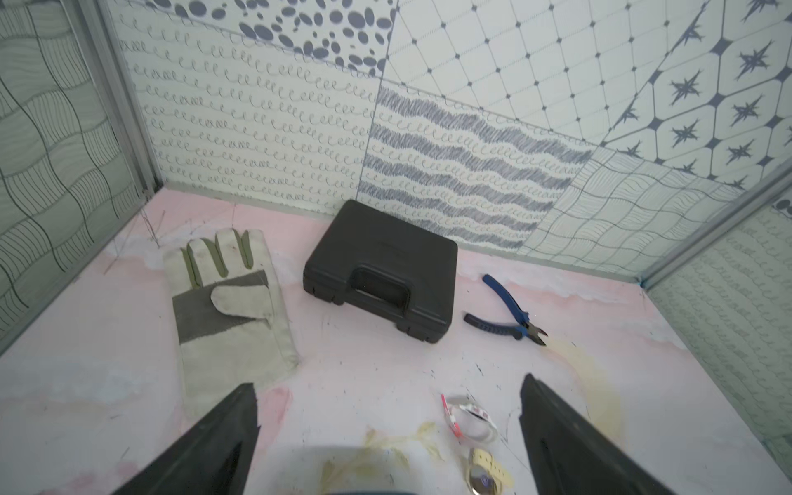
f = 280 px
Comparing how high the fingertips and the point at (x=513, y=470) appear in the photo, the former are higher.
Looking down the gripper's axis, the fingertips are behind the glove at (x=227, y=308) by 23.9 centimeters.
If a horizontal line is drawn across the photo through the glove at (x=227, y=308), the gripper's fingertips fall below it.
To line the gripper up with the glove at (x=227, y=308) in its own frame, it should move 22.4 centimeters left and 16.2 centimeters down.
